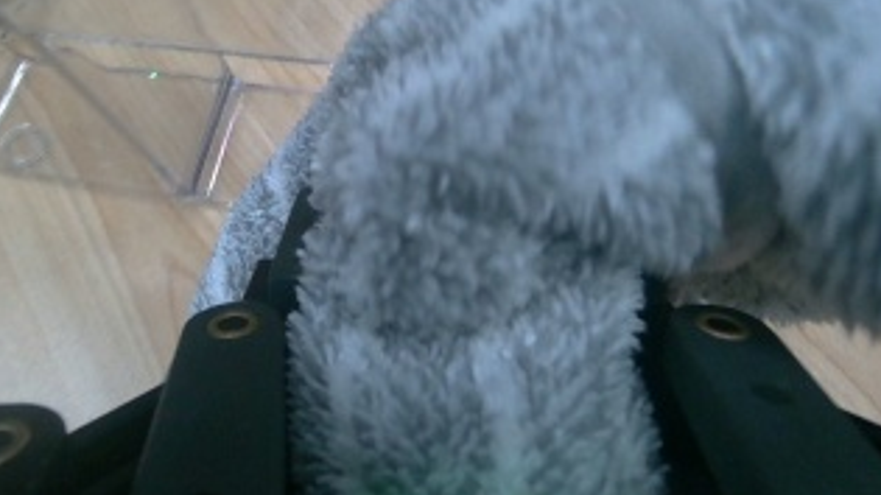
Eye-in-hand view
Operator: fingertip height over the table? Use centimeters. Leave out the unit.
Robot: 5.6
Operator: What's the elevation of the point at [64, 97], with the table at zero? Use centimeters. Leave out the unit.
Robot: 0.0
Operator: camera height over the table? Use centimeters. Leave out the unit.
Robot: 16.1
